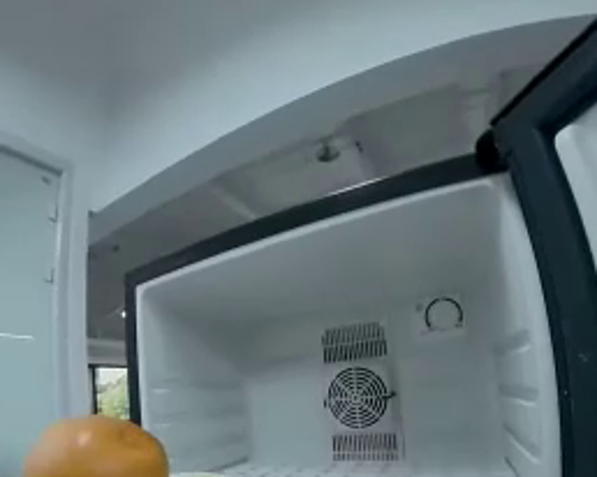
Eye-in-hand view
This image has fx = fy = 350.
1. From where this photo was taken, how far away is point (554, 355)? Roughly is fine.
about 7 inches
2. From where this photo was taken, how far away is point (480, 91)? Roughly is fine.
about 88 inches
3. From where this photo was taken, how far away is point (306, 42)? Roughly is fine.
about 63 inches
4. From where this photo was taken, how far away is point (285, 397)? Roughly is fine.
about 19 inches
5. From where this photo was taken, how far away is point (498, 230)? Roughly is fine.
about 11 inches
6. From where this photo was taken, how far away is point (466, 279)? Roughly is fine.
about 17 inches
